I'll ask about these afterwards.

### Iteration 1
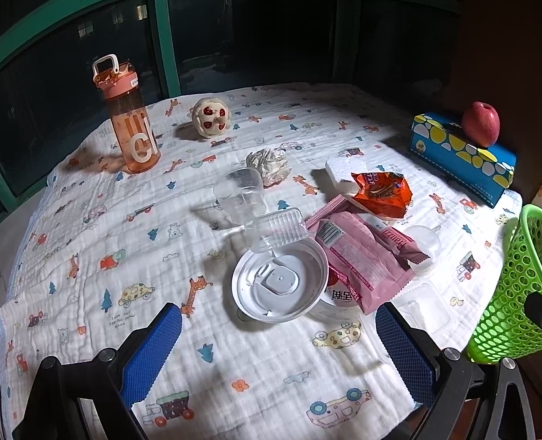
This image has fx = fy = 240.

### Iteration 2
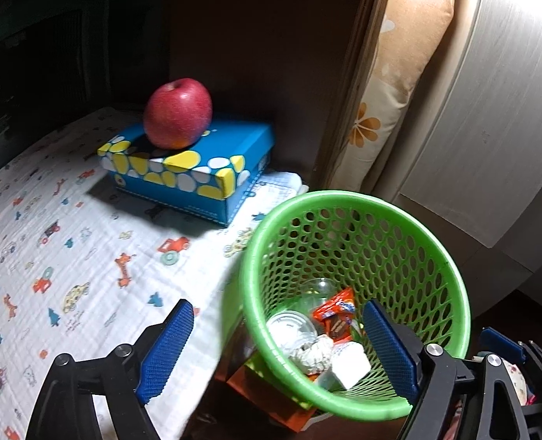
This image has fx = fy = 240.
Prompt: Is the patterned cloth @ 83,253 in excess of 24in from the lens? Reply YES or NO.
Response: NO

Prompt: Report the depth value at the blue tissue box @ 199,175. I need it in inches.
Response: 9.6

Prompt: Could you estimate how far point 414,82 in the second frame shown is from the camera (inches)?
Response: 17.3

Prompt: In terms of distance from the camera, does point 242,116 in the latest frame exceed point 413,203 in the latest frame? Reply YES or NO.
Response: NO

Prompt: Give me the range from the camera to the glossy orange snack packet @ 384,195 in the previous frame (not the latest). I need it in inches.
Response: 9.7

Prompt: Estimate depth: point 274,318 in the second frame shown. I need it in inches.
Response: 14.4

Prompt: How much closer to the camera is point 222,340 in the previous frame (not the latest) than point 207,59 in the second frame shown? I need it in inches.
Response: 4.3

